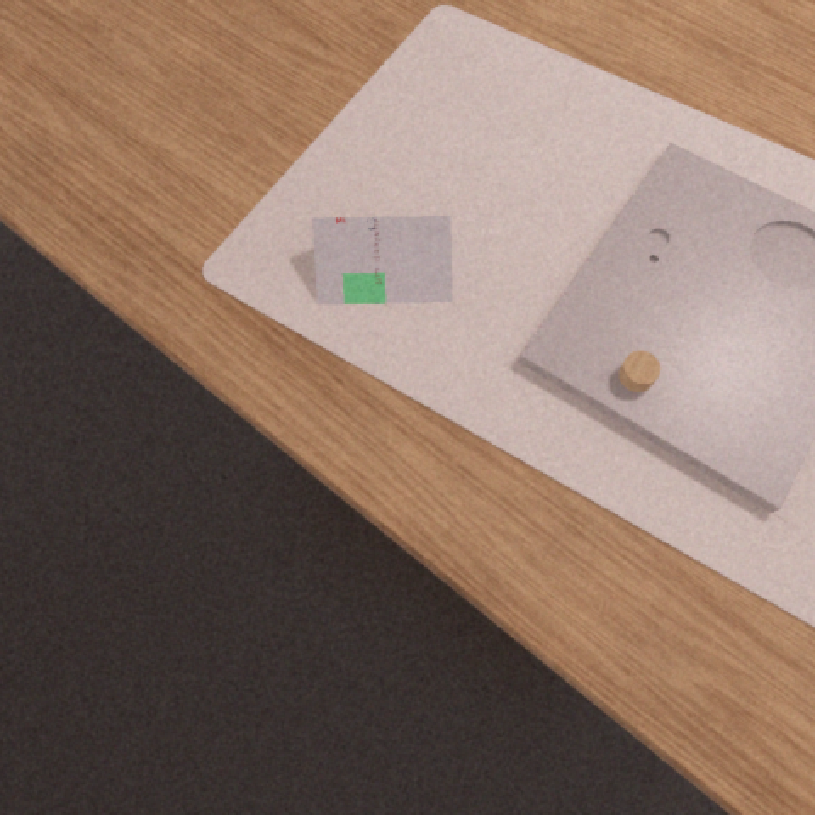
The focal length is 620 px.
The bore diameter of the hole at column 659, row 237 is 0.5in.
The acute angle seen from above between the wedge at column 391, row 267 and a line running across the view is 0 deg.
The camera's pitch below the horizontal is 68 deg.
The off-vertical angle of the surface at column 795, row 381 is 90 deg.
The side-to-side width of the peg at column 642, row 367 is 0.9in.
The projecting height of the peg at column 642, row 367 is 0.5in.
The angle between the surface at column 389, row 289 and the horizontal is 31 deg.
